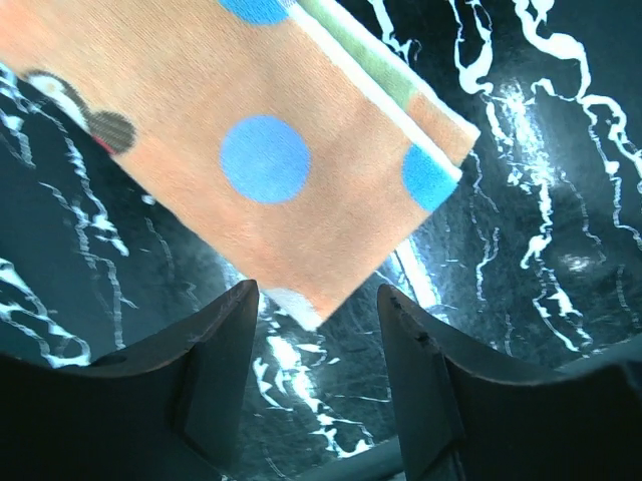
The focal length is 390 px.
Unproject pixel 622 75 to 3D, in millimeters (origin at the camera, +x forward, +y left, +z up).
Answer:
(204, -158, 89)

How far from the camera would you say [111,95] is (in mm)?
187

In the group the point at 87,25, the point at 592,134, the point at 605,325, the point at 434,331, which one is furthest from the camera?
the point at 605,325

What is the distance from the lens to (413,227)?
0.679ft

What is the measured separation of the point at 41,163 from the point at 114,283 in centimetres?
7.7

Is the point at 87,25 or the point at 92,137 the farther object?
the point at 92,137

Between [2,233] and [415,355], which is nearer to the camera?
[415,355]

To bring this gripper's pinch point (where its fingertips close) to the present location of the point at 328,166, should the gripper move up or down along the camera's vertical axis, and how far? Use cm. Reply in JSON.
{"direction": "up", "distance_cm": 5.9}

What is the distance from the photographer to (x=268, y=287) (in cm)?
20.8

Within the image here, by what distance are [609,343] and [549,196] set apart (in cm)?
9.9

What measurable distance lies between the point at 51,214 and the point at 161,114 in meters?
0.093

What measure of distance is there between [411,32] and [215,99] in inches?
4.20

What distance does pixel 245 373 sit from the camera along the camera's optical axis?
134 millimetres

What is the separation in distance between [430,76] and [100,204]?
194mm

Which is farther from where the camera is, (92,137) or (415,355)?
(92,137)

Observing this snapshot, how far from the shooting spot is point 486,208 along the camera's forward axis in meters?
0.218

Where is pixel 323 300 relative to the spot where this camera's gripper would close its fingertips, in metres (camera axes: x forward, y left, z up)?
(0.062, -0.002, -0.011)

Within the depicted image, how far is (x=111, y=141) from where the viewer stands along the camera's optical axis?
0.190m

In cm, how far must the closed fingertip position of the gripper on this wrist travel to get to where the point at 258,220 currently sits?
7.1

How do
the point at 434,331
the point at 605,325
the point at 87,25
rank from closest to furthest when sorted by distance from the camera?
the point at 434,331
the point at 87,25
the point at 605,325

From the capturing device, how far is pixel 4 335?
23.3 centimetres

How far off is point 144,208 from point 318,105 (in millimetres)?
112

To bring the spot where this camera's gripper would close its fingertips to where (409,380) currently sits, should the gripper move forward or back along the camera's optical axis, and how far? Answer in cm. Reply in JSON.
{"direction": "back", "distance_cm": 4.4}

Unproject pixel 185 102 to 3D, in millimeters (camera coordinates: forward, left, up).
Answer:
(191, 68, 70)

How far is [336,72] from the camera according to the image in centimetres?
19.0

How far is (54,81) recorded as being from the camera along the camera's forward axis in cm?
18.5

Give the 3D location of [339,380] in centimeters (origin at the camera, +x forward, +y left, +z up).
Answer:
(23.7, -1.0, -8.3)
